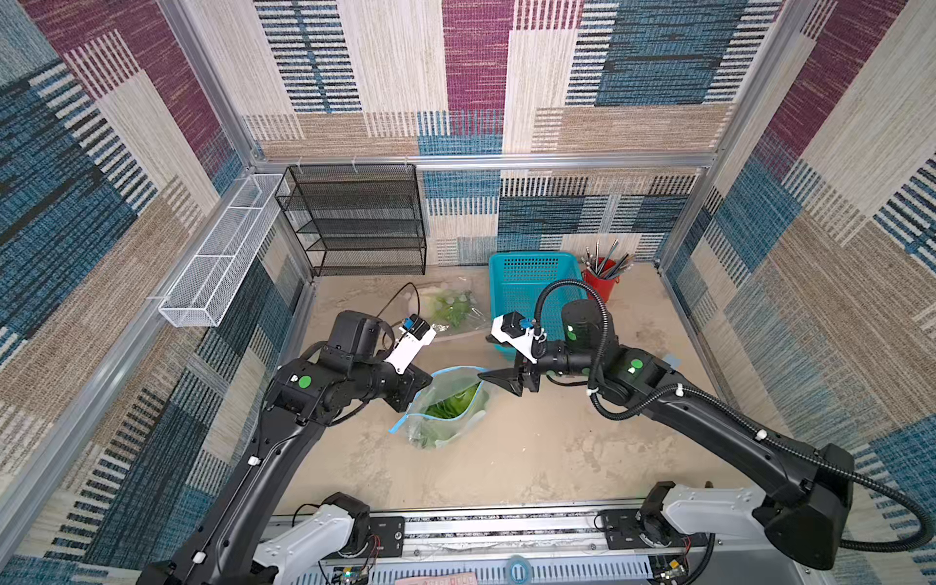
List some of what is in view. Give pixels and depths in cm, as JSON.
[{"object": "black wire shelf rack", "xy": [342, 216], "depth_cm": 110.9}, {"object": "white wire mesh tray", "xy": [204, 293], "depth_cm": 71.7}]
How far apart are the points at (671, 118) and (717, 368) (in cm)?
66.6
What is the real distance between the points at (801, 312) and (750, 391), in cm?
24.4
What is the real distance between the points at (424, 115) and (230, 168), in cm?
48.1
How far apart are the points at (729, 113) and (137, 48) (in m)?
1.22
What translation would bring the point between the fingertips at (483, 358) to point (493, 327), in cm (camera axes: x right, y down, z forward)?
1.3, -6.1, -8.9
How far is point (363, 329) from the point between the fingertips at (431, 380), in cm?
21.1
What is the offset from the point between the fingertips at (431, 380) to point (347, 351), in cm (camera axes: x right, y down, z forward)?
-9.2, -7.8, -18.4
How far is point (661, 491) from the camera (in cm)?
67.2
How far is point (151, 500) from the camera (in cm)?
65.0
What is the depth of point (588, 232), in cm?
117.8
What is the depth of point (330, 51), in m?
0.77
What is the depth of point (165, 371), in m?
0.68
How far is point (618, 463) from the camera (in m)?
0.84
